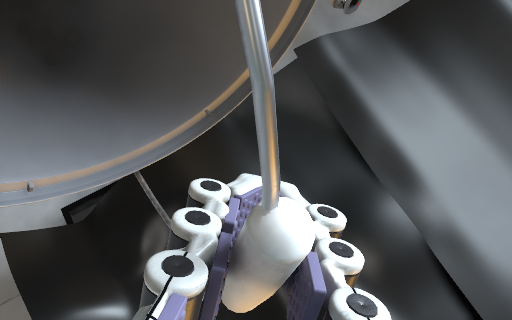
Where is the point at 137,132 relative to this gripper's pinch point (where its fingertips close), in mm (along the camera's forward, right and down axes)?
(149, -95, -44)

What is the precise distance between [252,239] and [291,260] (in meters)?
0.01

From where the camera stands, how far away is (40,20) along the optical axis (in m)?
0.32

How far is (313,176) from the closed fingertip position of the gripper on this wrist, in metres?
0.34

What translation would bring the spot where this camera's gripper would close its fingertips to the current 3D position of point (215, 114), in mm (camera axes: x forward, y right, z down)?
(155, -35, -59)

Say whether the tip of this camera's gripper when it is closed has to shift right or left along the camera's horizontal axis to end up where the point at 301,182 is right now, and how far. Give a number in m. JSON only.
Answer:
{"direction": "right", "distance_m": 0.054}

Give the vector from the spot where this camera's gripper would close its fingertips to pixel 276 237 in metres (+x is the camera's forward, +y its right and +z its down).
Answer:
(-0.058, 0.003, -0.004)

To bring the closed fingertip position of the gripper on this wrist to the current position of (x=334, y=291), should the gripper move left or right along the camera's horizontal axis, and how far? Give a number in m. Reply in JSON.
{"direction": "right", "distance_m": 0.017}

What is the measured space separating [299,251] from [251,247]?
0.038 feet

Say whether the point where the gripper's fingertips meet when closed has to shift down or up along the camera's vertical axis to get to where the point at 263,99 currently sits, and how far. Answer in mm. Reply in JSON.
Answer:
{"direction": "up", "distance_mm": 34}

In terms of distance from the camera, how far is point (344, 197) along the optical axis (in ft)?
1.52

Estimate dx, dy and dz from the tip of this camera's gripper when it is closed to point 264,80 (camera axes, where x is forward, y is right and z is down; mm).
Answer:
(-77, -1, -37)

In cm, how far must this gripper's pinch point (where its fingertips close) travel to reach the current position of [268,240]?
5.8

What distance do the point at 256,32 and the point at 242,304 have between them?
10.4 centimetres

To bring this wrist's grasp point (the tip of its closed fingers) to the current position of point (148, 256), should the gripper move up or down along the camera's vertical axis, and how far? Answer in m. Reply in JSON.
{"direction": "down", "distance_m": 0.080}

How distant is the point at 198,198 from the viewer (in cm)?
12.9

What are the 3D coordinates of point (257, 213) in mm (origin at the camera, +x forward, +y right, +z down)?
(95, 0, 13)

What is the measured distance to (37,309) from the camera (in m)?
0.34

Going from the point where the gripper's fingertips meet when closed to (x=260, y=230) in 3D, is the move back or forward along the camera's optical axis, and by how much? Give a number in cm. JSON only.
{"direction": "back", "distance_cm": 5.6}

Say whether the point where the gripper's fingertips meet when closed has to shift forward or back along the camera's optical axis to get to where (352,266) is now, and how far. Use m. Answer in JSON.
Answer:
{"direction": "back", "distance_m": 0.040}
